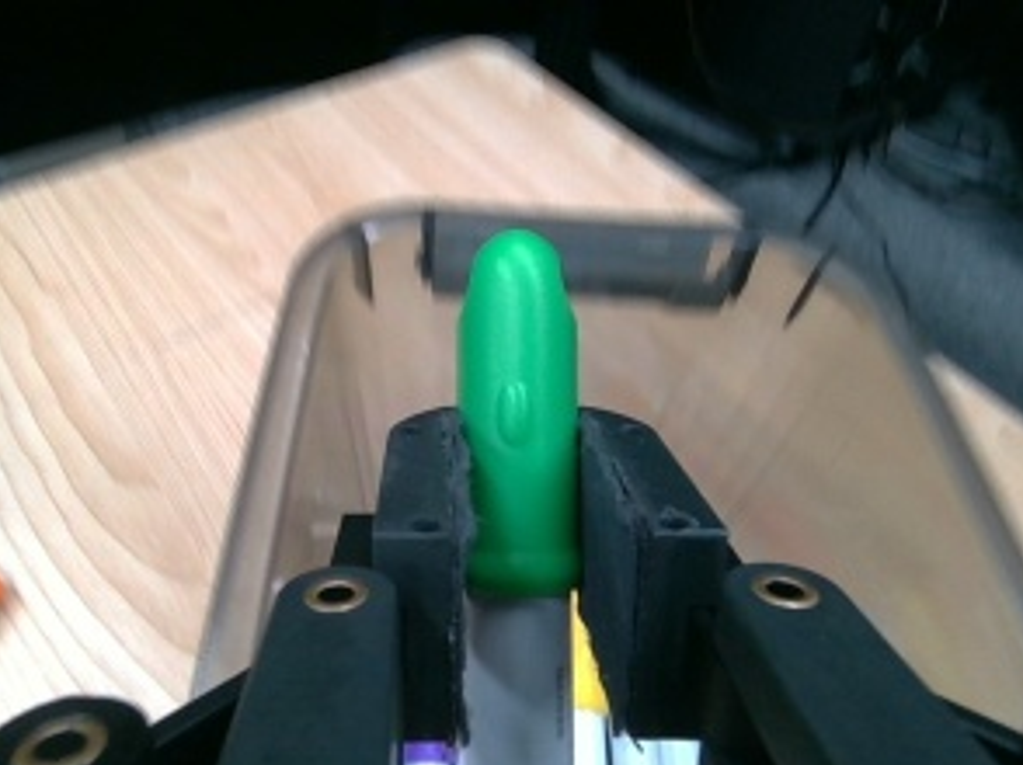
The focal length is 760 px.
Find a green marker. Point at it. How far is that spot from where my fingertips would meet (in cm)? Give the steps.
Where the fingertips would meet: at (514, 462), depth ≈ 11.2 cm
Green marker: at (520, 332), depth ≈ 10.3 cm
Ahead = object depth - fingertip depth = 10.3 - 11.2 = -0.9 cm
Right of the fingertips ≈ 0.0 cm
Down from the fingertips ≈ -1.8 cm
Straight-line distance = sqrt(ahead^2 + right^2 + down^2) = sqrt((-0.9)^2 + 0.0^2 + (-1.8)^2) = 2.0 cm
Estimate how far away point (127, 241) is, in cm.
38.9
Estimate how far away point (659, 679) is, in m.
0.076
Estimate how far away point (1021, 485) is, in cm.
32.8
